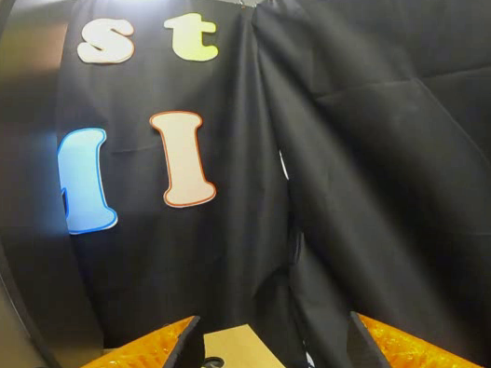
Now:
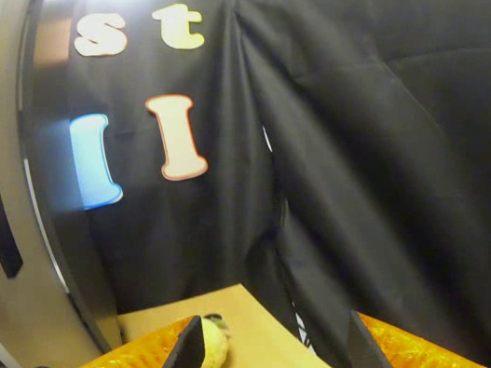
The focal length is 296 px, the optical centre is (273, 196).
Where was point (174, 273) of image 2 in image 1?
[172, 309]
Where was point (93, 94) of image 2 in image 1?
[92, 106]
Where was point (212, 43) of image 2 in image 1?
[227, 57]
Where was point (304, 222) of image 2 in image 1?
[320, 257]
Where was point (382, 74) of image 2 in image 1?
[416, 91]
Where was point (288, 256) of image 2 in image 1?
[301, 294]
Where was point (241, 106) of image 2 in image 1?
[256, 127]
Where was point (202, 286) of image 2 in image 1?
[204, 323]
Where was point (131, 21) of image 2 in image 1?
[140, 29]
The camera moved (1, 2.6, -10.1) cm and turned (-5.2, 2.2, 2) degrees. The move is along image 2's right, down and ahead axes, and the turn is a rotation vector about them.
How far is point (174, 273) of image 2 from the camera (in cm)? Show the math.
Same point in image 1: (172, 309)
Lens distortion: too large to triangulate
Depth by eye ≈ 87.8 cm
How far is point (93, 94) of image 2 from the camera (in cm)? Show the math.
Same point in image 1: (92, 106)
Lens distortion: too large to triangulate
Depth by eye ≈ 72.3 cm
